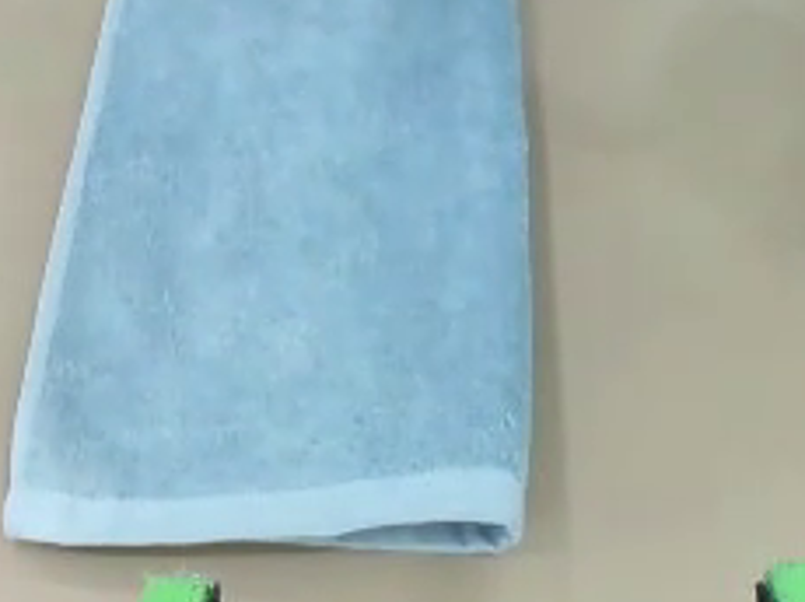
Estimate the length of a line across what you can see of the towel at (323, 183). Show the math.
Physical size ≈ 17.5 cm
Edges: (71, 178), (522, 187)
Apparent size = √((522 - 71)² + (187 - 178)²) = 451 px
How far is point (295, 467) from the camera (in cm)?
42.0
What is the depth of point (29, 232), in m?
0.466
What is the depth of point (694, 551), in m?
0.412
